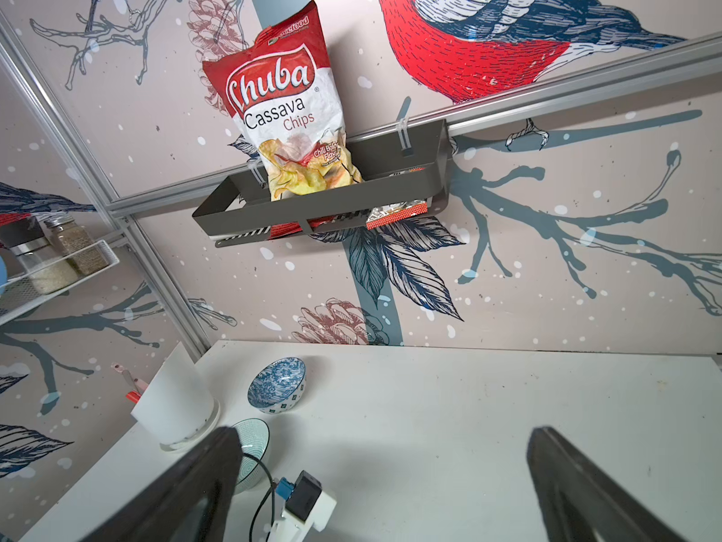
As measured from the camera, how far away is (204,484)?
83mm

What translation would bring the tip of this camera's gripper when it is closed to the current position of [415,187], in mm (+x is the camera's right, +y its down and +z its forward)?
(57, -140, 251)

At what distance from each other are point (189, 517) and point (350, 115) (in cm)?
52.4

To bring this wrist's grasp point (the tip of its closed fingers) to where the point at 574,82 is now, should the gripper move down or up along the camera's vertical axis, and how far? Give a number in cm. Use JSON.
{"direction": "up", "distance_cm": 26.0}

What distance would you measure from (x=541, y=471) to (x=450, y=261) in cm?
51.9

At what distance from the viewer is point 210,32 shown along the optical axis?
0.527m

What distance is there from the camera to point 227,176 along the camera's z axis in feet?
1.869

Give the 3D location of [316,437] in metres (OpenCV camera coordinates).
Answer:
(-0.078, 0.277, 0.552)

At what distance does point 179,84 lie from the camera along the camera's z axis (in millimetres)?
589

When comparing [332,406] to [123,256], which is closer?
[332,406]

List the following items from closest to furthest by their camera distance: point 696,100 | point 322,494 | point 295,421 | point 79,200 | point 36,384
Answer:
1. point 322,494
2. point 696,100
3. point 295,421
4. point 36,384
5. point 79,200

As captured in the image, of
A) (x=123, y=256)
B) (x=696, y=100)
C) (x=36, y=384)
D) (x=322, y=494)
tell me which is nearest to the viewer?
(x=322, y=494)

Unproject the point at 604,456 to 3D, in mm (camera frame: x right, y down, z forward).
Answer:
(326, 232, 386)

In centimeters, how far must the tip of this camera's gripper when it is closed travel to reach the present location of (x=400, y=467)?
43.6

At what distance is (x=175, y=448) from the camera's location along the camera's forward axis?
61.5cm

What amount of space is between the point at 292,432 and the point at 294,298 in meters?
0.290

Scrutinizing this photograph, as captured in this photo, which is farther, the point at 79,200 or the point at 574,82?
the point at 79,200

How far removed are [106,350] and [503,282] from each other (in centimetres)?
90.8

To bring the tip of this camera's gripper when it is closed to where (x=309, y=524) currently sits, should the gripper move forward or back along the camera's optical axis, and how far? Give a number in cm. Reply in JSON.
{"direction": "forward", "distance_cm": 22.2}

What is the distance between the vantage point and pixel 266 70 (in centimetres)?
40.5

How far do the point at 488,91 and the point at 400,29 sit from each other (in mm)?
151

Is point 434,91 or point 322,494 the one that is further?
point 434,91

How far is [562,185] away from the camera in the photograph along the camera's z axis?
0.456m

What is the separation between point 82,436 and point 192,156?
62.0cm

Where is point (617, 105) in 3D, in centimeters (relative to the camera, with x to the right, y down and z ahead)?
(34.9, -20.8, 38.5)

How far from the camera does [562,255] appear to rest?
1.657ft

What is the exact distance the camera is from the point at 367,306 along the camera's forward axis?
70.0cm
